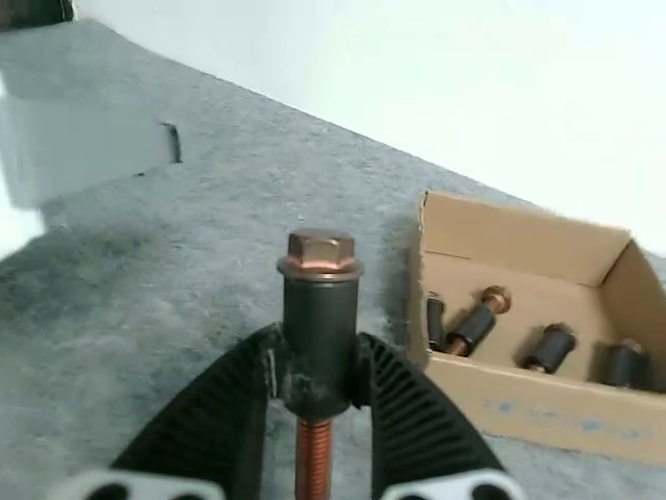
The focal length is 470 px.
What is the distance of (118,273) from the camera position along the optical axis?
29.3cm

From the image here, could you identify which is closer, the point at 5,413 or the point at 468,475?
the point at 468,475

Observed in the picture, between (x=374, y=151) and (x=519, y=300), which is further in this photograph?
(x=374, y=151)

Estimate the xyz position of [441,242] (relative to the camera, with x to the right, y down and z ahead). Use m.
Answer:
(0.074, -0.006, 0.354)

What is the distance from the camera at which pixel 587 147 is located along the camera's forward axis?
40.5 centimetres

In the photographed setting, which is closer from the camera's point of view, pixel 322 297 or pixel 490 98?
pixel 322 297

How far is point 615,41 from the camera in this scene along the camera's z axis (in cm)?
35.9

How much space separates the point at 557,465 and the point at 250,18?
50.1 centimetres

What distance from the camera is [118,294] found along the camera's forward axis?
0.919 ft

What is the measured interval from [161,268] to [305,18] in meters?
0.315

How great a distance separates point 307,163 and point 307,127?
7.8 centimetres

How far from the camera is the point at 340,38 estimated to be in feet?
1.549

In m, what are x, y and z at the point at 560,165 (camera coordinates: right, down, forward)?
(0.194, -0.076, 0.424)

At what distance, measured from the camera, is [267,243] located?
342mm

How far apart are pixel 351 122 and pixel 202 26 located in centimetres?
21.7

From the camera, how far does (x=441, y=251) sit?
0.359 meters

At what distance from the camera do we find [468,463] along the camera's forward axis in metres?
0.082
